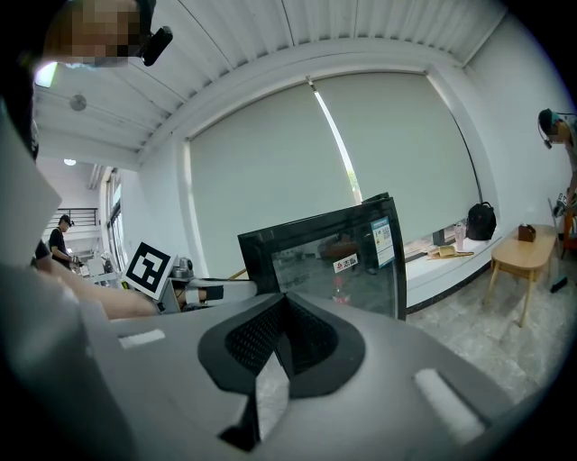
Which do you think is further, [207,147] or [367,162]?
[207,147]

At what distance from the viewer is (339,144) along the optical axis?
1.071 meters

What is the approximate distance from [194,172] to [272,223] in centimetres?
121.0

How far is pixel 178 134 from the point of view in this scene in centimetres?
131.1

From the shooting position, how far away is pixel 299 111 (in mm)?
1127

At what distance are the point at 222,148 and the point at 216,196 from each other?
1.851 ft

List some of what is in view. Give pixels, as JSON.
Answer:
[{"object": "glass door", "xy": [334, 262]}]

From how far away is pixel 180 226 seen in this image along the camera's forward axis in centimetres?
128.7

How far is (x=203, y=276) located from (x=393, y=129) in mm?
2474

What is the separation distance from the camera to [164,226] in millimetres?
1368

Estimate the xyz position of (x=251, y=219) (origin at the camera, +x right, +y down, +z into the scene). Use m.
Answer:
(-0.330, -0.076, 1.275)

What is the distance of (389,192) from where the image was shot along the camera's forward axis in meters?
0.985

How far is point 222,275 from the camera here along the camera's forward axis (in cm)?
138.5

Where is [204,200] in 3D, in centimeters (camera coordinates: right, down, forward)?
(-93.5, -30.6, 139.9)

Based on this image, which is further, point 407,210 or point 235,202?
point 235,202

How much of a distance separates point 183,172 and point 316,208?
5.281 feet

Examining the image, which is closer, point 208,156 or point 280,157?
point 280,157

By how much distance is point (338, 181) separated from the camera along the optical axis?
110.0 cm
